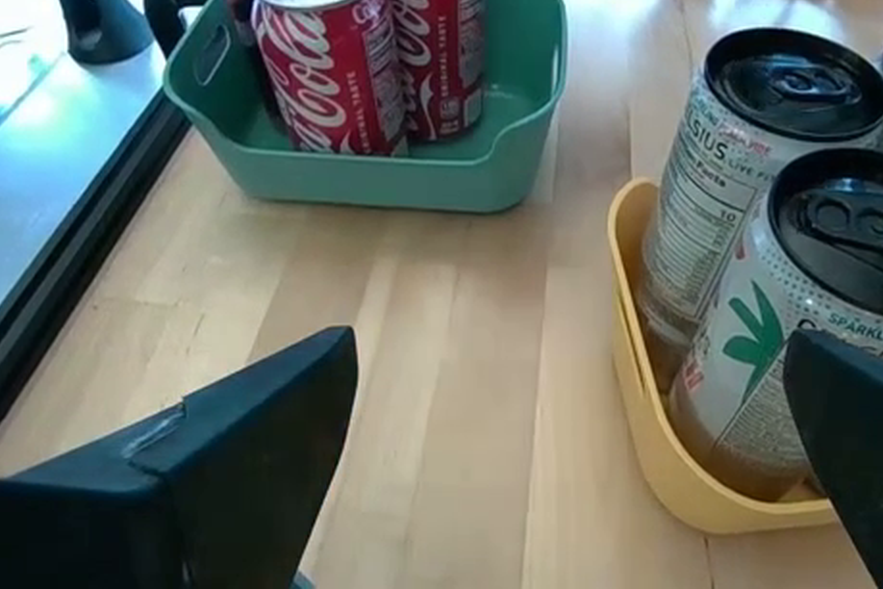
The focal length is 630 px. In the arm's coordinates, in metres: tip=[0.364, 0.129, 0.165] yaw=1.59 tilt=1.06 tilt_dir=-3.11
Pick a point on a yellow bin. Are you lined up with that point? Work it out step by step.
Yellow bin: at (664, 457)
Going straight down, the gripper lands: below the picture
Gap right in the picture ~ 0.048 m
Gap up in the picture ~ 0.031 m
Picture right, in the arm's axes = (cos(yaw), sin(yaw)) = (cos(1.59), sin(1.59)) = (-0.019, 1.000)
Picture up, in the arm's axes = (-sin(yaw), cos(yaw)) = (-1.000, -0.019)
Move = gap right * picture right + gap up * picture up = 0.048 * (-0.019, 1.000) + 0.031 * (-1.000, -0.019) = (-0.032, 0.047) m
Goal = tip + move = (0.364, 0.129) + (-0.032, 0.047) = (0.332, 0.176) m
Distance to move = sqrt((-0.032)**2 + 0.047**2) = 0.057 m
Lined up (within 0.02 m)? 0.057 >= 0.02, so no
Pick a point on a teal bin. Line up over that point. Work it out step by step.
Teal bin: at (431, 166)
Going straight down, the gripper lands: below the picture
Gap right in the picture ~ -0.045 m
Gap up in the picture ~ 0.186 m
Picture right, in the arm's axes = (cos(yaw), sin(yaw)) = (cos(1.59), sin(1.59)) = (-0.019, 1.000)
Picture up, in the arm's axes = (-sin(yaw), cos(yaw)) = (-1.000, -0.019)
Move = gap right * picture right + gap up * picture up = -0.045 * (-0.019, 1.000) + 0.186 * (-1.000, -0.019) = (-0.185, -0.049) m
Goal = tip + move = (0.364, 0.129) + (-0.185, -0.049) = (0.179, 0.080) m
Distance to move = sqrt((-0.185)**2 + (-0.049)**2) = 0.191 m
Already lined up (within 0.02 m)? 0.191 >= 0.02, so no
